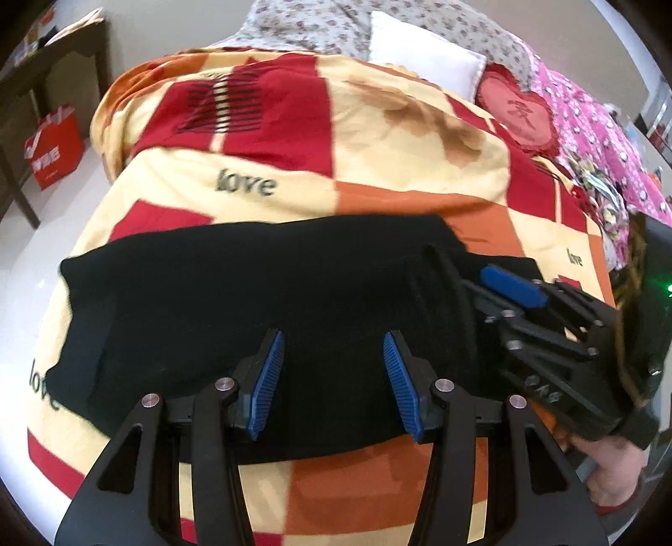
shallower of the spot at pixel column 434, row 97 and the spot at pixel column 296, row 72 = the spot at pixel column 296, row 72
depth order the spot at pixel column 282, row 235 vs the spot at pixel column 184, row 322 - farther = the spot at pixel column 282, row 235
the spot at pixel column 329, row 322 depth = 144 millimeters
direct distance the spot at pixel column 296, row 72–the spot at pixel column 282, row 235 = 238 millimeters
